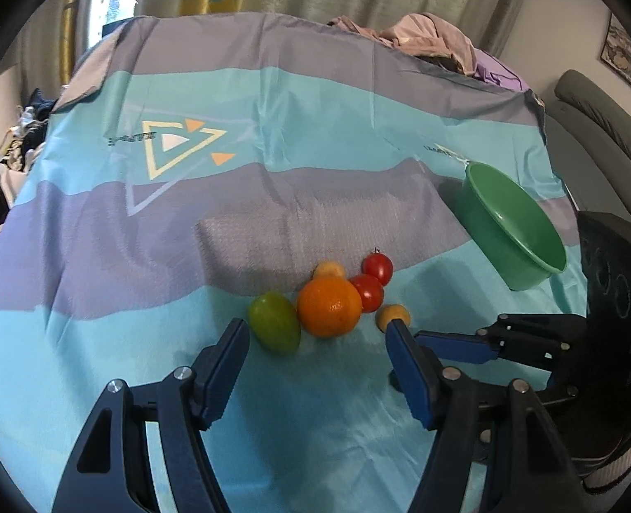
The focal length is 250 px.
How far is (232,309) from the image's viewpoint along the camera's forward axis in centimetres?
15.9

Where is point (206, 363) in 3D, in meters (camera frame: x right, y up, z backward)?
(-0.040, -0.038, -0.079)

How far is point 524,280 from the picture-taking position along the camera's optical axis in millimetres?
230

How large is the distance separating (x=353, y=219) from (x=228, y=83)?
32.1cm

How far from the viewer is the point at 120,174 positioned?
229mm

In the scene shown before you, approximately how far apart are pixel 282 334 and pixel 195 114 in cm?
35.8

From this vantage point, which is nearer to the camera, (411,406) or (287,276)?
(411,406)

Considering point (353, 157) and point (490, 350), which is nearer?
point (490, 350)

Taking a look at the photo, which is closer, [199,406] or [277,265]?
[199,406]

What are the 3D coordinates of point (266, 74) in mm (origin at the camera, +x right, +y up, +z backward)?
(-86, 310, -346)

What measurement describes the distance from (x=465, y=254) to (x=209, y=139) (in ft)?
1.182

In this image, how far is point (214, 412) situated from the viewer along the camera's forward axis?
2.60 inches

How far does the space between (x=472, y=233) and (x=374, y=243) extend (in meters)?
0.132

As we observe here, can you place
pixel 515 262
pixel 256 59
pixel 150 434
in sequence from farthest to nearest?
1. pixel 256 59
2. pixel 515 262
3. pixel 150 434

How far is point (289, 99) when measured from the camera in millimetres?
367

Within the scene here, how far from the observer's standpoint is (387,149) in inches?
15.57

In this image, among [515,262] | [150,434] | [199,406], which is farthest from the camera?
[515,262]

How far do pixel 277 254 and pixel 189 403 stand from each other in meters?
0.149

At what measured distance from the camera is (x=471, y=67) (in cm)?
42.5

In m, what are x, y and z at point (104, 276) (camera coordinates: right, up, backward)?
(-0.176, -0.016, -0.155)

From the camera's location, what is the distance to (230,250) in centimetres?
18.8

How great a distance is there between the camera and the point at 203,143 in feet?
0.981

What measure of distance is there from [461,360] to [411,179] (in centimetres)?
23.5
